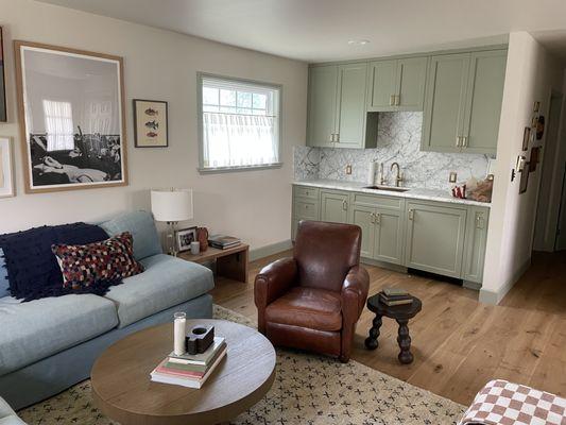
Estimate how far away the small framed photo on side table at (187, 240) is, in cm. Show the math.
Endpoints: (186, 228), (186, 250)
Actual size: about 21.1 cm
Size in the image = 250 - 228 = 22 px
Focal length: about 430 px
Distance = focal length * actual size / size in the image = 430 * 21.1 / 22 = 412.4 cm
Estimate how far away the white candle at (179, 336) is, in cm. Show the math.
Endpoints: (179, 312), (179, 355)
Actual size: about 20.2 cm
Size in the image = 355 - 312 = 43 px
Distance = focal length * actual size / size in the image = 430 * 20.2 / 43 = 202.0 cm
